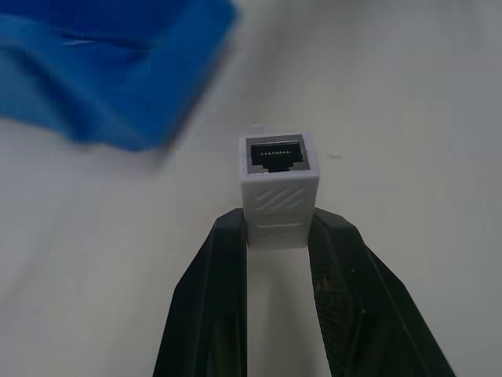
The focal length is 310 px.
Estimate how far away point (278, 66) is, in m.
0.212
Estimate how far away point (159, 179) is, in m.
0.166
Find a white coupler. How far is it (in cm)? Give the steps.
Location: (279, 192)
Opposite edges: (241, 191), (317, 189)
Size in the image = √((317 - 241)² + (191 - 189)²) = 76 px
Real size ≈ 2.0 cm
Depth = focal length × real size / size in the image = 310 × 2.0 / 76 = 8.2 cm
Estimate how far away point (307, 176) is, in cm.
7.9
